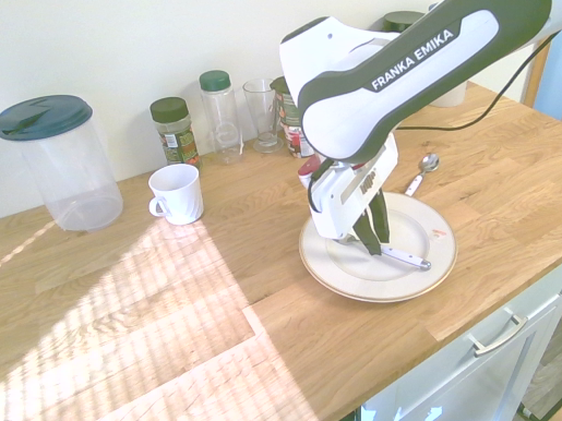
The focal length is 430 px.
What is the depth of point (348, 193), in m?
0.574
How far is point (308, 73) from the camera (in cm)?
49.8
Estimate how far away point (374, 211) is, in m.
0.658
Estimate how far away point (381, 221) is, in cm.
66.5
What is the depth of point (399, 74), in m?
0.359
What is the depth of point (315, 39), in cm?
48.3
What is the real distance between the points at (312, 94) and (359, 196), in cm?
21.7
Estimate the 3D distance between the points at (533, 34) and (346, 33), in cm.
22.4
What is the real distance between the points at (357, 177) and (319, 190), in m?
0.074
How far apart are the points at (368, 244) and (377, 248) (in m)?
0.015
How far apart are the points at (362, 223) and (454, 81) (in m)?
0.314
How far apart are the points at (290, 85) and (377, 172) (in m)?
0.187
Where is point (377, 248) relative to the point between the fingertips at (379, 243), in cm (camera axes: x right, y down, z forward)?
-0.5, 0.4, -2.3
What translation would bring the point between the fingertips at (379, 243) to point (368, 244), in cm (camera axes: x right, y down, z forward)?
-1.9, -0.1, -1.9
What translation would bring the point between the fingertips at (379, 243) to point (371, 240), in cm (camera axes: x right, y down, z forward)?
-1.4, -0.9, -3.3
